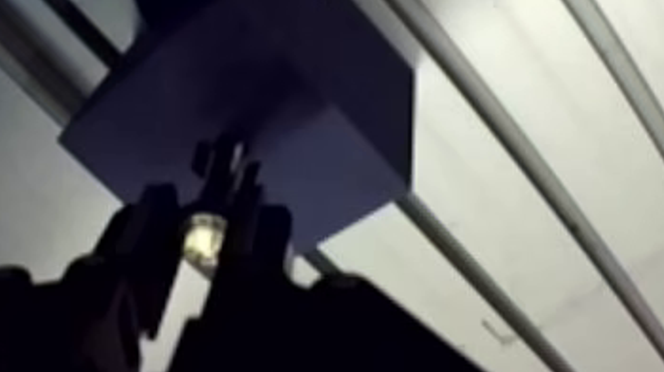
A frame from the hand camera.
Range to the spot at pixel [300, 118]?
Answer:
The depth is 0.191 m.
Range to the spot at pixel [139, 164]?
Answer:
The depth is 0.206 m.
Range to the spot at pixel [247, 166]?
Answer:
The depth is 0.199 m.
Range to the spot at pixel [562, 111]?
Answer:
The depth is 0.258 m.
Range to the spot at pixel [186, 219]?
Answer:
The depth is 0.171 m.
